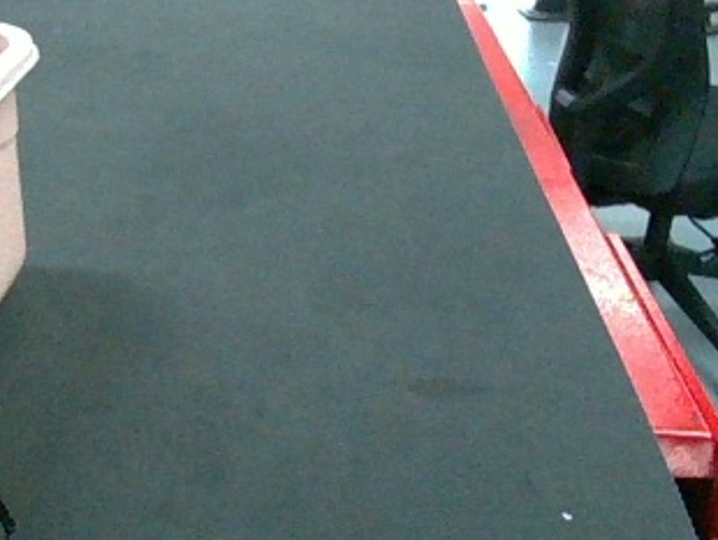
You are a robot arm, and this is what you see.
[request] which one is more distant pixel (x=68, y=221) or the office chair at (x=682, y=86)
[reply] office chair at (x=682, y=86)
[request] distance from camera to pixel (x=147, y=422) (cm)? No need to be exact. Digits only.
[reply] 45
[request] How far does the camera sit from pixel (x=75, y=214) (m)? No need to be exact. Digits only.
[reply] 0.66
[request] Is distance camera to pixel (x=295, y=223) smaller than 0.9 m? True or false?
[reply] true
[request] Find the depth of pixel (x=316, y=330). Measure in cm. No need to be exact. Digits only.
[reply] 53
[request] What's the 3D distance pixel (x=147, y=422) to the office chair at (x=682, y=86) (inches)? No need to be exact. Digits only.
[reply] 57
